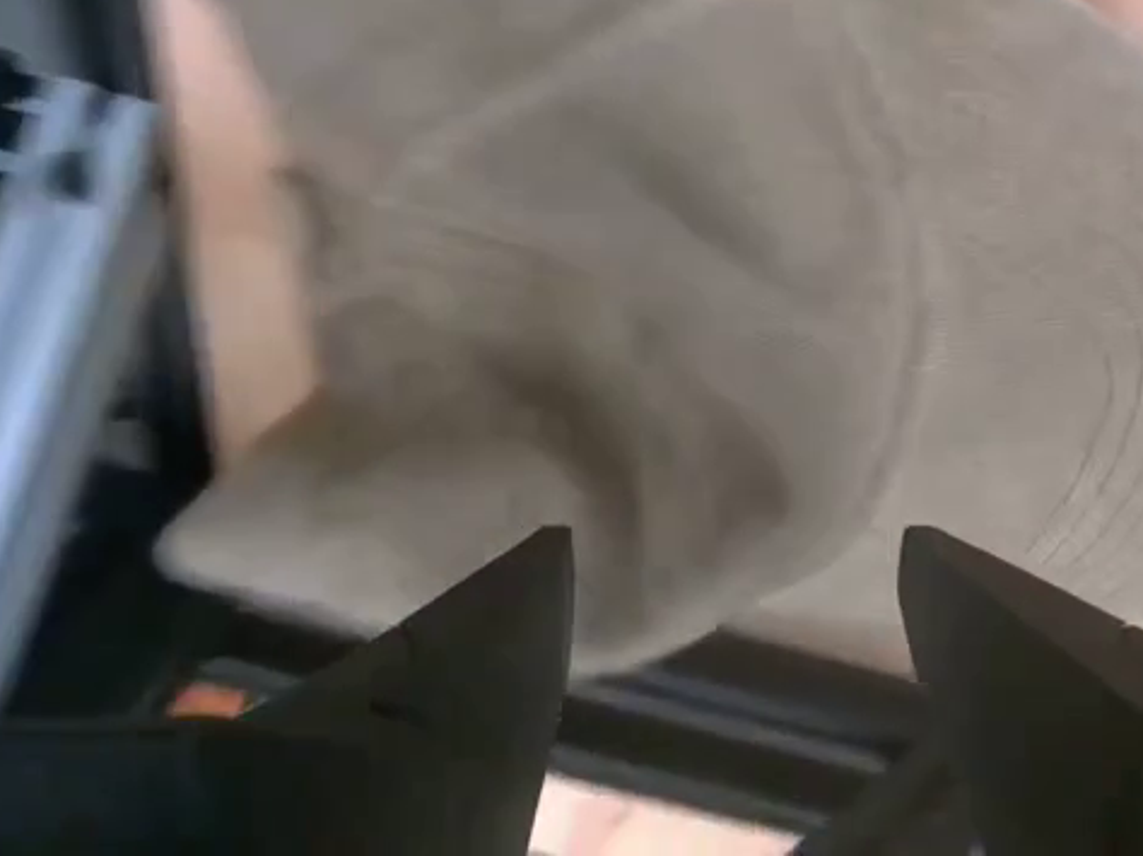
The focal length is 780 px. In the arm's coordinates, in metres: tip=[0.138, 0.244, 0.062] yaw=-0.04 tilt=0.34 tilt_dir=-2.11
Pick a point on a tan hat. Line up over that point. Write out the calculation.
Tan hat: pixel (823, 329)
Going straight down, the gripper lands at: (777, 339)
Gap right in the image ≈ 0.009 m
Gap up in the image ≈ 0.002 m
Image right, in the arm's axes = (cos(yaw), sin(yaw)) = (cos(-0.04), sin(-0.04)) = (0.999, -0.040)
Image up, in the arm's axes = (-sin(yaw), cos(yaw)) = (0.040, 0.999)
Move = gap right × image right + gap up × image up = 0.009 × (0.999, -0.040) + 0.002 × (0.040, 0.999) = (0.009, 0.002) m
Target = tip + move = (0.138, 0.244) + (0.009, 0.002) = (0.147, 0.246) m
Length of the move = √(0.009² + 0.002²) = 0.009 m
Lined up before the move (within 0.02 m)? 0.009 < 0.02, so yes
